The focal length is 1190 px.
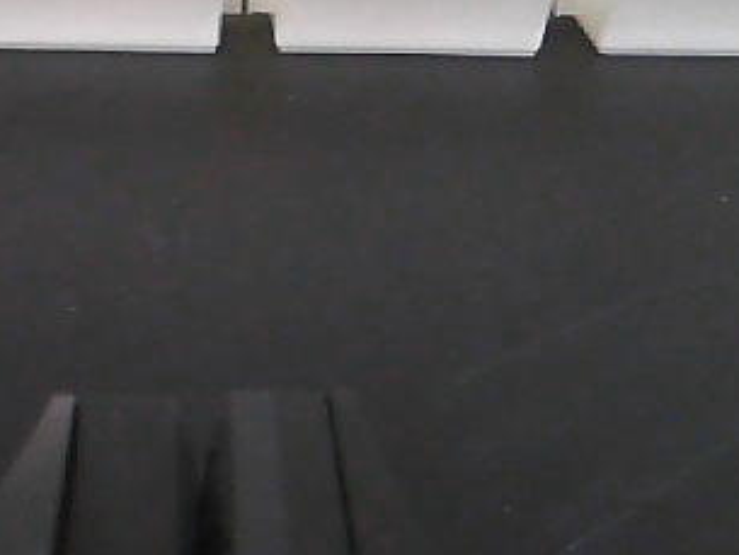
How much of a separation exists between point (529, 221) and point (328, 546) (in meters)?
0.388

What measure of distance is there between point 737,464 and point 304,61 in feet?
0.950

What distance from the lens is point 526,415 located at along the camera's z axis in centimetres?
37.7

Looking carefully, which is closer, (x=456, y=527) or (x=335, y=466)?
(x=335, y=466)

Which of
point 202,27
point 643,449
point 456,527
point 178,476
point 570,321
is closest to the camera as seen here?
point 178,476

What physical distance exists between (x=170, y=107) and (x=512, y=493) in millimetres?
252

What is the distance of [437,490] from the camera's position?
0.347m

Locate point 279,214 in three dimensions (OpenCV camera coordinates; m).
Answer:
(-0.034, -0.024, 0.457)

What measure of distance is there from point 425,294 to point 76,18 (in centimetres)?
23.8

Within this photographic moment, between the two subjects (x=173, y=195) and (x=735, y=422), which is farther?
(x=173, y=195)

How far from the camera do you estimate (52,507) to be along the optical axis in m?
0.092

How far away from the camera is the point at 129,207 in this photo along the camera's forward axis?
0.449 meters

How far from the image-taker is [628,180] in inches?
19.87

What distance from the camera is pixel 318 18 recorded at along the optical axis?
1.867 ft

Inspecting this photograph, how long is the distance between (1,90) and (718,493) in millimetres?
335

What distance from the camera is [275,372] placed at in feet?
1.249

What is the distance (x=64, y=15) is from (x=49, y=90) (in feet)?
0.154

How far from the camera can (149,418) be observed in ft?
0.344

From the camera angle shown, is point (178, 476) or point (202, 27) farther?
point (202, 27)

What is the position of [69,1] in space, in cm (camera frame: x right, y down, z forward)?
(-14.0, -12.9, 54.2)

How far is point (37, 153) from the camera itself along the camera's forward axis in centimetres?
47.5

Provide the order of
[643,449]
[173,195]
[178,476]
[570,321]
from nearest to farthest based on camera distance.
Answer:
[178,476] → [643,449] → [570,321] → [173,195]

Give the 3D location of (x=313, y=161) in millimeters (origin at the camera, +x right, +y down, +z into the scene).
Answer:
(-23, -48, 494)
